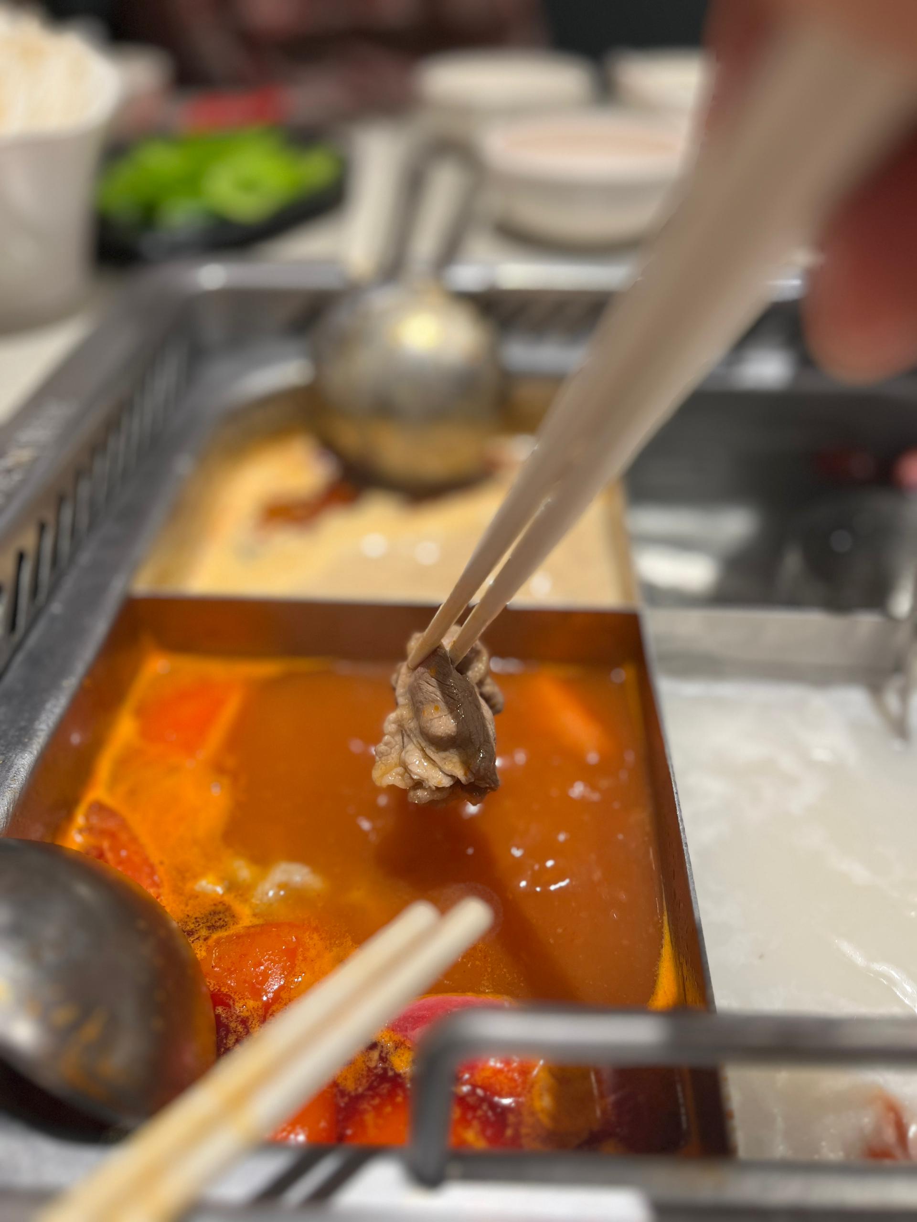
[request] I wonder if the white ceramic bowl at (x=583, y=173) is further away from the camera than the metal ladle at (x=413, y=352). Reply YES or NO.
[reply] YES
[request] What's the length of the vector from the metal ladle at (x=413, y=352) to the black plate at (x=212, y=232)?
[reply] 19.8 cm
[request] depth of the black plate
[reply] 65.1 cm
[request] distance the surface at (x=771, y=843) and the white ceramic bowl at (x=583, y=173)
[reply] 41.1 cm
